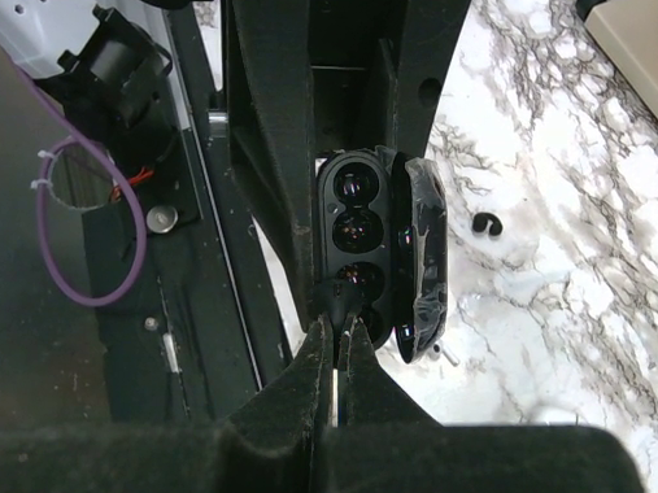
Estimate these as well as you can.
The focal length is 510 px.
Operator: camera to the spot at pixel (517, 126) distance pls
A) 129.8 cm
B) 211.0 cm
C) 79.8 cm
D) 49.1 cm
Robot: D
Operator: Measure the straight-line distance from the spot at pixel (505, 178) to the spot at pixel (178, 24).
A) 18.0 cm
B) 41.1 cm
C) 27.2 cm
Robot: B
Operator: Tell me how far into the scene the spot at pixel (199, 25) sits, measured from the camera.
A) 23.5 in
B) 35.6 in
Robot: A
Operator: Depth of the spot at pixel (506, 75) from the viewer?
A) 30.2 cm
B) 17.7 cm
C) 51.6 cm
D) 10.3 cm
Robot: C
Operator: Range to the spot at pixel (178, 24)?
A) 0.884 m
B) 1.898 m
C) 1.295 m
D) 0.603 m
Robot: D
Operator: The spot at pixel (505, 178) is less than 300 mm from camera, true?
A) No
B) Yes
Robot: A
